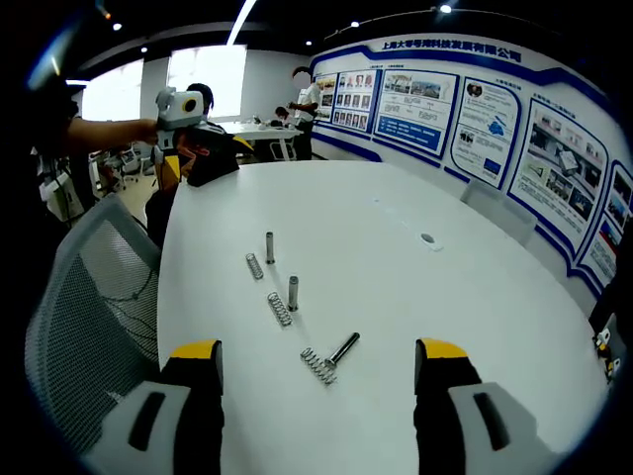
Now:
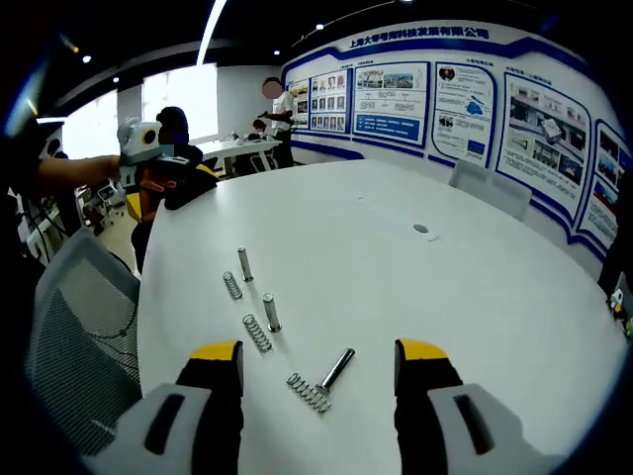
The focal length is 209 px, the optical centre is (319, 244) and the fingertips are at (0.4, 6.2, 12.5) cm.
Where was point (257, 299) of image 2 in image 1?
[279, 281]
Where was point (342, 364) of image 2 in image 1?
[348, 345]
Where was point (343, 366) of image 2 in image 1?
[349, 346]
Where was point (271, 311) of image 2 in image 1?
[293, 292]
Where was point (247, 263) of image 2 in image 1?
[272, 247]
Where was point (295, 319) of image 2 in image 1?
[311, 301]
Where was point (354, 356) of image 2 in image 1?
[359, 339]
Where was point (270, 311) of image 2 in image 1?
[292, 292]
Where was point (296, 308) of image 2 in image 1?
[313, 292]
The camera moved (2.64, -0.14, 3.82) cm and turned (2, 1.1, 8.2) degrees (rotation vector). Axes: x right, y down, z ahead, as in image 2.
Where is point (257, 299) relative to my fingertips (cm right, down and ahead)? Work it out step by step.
Same point in image 1: (279, 281)
Lens distortion: too large to triangulate
Estimated depth: about 27.7 cm
Right of the camera: about -8.7 cm
Down from the camera: about 7.7 cm
Offset = (right, down, depth) - fingertips = (-8.7, 7.7, 27.7) - (0.4, 6.2, 12.5) = (-9.1, 1.5, 15.2) cm
Between the fingers? no
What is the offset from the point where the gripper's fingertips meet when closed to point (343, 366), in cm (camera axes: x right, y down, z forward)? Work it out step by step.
Same point in image 1: (349, 346)
Lens distortion: too large to triangulate
Estimated depth: about 19.2 cm
Right of the camera: about 2.5 cm
Down from the camera: about 12.8 cm
Offset = (right, down, depth) - fingertips = (2.5, 12.8, 19.2) - (0.4, 6.2, 12.5) = (2.1, 6.6, 6.7) cm
Between the fingers? no
